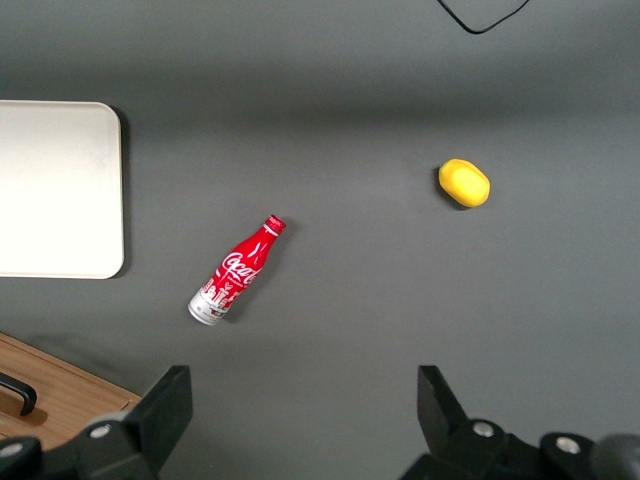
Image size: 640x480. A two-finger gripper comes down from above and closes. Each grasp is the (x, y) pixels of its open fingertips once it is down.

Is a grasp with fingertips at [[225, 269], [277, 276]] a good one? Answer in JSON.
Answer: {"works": false, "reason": "finger_hits_object"}

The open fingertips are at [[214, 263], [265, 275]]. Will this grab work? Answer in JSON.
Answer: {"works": true}

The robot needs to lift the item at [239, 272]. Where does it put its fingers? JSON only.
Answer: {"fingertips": [[221, 253], [258, 283]]}

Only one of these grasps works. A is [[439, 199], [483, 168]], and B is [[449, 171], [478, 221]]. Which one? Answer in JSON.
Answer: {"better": "A", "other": "finger_hits_object"}

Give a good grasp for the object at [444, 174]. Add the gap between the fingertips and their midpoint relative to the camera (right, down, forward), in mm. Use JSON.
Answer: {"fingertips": [[444, 201], [477, 165]], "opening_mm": 74, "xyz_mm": [209, -87, 590]}

